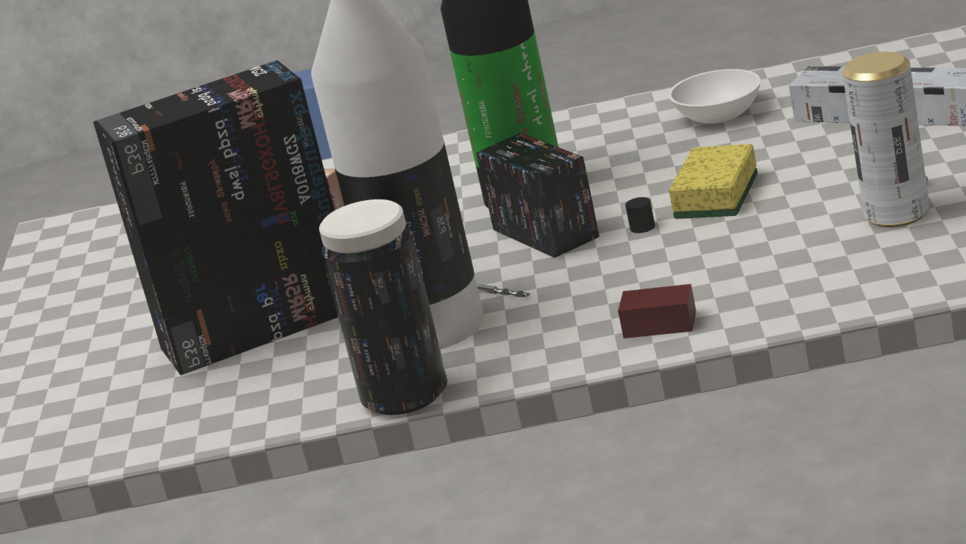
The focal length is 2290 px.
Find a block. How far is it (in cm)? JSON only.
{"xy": [657, 310], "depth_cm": 175.4}
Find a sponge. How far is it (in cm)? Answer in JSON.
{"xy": [713, 181], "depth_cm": 193.1}
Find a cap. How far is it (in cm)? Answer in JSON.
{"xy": [640, 214], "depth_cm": 193.0}
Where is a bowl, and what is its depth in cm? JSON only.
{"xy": [715, 95], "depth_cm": 215.9}
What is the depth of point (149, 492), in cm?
174.4
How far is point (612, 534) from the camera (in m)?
2.843
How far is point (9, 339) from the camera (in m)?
2.010
